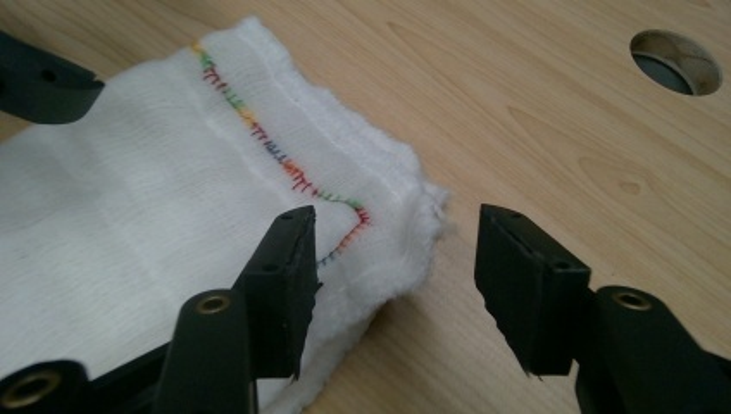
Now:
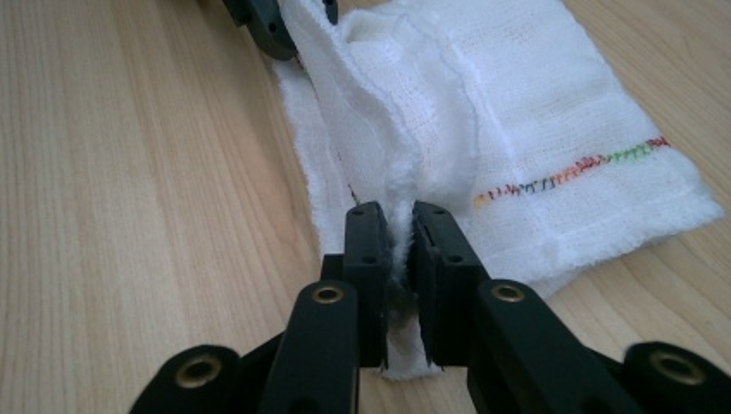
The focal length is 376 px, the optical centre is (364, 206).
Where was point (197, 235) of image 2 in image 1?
out of view
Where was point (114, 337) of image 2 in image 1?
out of view
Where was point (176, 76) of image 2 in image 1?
out of view
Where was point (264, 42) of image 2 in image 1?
moved
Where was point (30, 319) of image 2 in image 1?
out of view
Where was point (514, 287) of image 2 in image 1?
on the gripper
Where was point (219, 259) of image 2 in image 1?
out of view
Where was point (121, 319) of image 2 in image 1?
out of view
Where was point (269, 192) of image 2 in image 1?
out of view
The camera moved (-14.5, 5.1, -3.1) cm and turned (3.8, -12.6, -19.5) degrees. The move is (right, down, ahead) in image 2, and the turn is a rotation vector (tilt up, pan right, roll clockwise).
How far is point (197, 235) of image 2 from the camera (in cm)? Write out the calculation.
In image 1: out of view, so can't triangulate
Depth by eye ≈ 13.0 cm
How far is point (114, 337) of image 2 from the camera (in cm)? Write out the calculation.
In image 1: out of view, so can't triangulate
Depth by eye ≈ 11.3 cm
